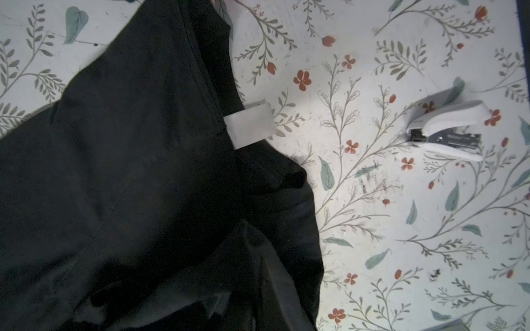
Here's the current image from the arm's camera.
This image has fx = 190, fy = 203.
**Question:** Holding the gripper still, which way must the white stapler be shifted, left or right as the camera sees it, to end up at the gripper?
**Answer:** Left

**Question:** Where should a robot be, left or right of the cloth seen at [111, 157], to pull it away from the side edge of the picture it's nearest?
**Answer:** Right

